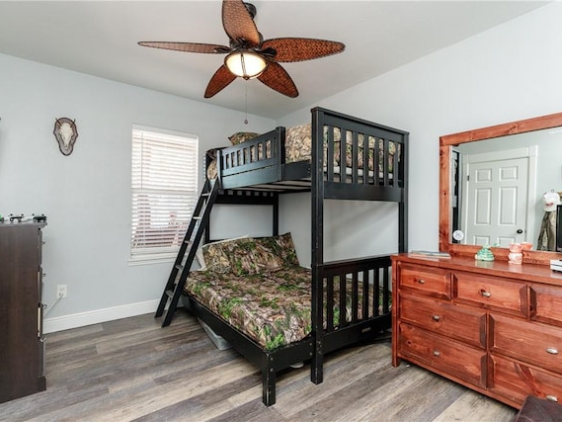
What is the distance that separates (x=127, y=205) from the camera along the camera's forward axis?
3.21m

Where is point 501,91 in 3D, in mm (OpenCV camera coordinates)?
(1583, -858, 2086)

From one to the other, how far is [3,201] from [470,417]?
3797 mm

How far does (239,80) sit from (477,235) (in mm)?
2543

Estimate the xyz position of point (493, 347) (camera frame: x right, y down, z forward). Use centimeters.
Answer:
(120, 77, 163)

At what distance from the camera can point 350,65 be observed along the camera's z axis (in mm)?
2699

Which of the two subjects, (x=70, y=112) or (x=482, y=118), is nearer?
(x=482, y=118)

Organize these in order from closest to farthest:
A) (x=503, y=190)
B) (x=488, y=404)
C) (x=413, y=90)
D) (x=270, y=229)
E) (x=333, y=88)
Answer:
1. (x=488, y=404)
2. (x=503, y=190)
3. (x=413, y=90)
4. (x=333, y=88)
5. (x=270, y=229)

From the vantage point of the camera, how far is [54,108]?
284 cm

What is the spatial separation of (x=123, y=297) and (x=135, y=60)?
2.36 m

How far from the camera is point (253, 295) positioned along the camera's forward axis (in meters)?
2.44

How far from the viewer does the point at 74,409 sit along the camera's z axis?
67.8 inches

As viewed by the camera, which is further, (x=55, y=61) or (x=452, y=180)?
(x=55, y=61)

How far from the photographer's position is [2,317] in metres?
1.77

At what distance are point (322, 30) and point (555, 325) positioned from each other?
7.51 ft

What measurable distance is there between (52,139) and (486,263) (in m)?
3.73

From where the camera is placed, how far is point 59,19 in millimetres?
2100

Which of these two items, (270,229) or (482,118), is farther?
(270,229)

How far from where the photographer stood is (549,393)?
1433 millimetres

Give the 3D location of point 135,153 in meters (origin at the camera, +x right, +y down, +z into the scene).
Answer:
(-1.58, -0.63, 3.27)

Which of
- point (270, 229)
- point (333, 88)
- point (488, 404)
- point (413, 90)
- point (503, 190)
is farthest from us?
point (270, 229)

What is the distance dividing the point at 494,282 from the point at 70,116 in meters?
3.73

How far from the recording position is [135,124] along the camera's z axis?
10.6ft
